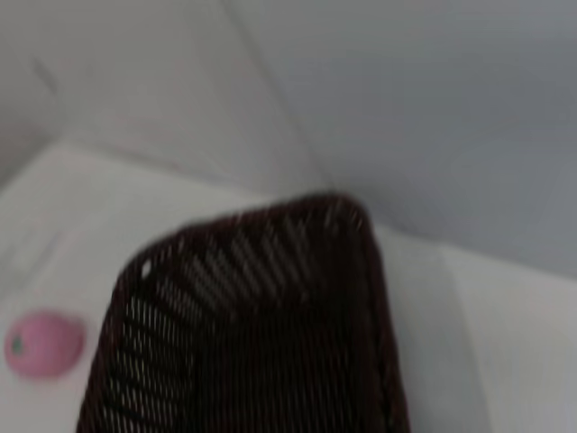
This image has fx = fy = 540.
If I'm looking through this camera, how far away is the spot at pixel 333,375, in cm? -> About 44.4 centimeters from the camera.
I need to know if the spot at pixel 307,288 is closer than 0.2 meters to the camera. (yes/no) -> no
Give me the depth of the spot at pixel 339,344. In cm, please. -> The camera is 45.9 centimeters from the spot at pixel 339,344.
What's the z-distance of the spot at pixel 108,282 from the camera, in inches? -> Roughly 24.3 inches.
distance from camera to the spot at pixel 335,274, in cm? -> 47.9 centimeters or so.
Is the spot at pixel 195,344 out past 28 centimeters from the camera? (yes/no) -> yes
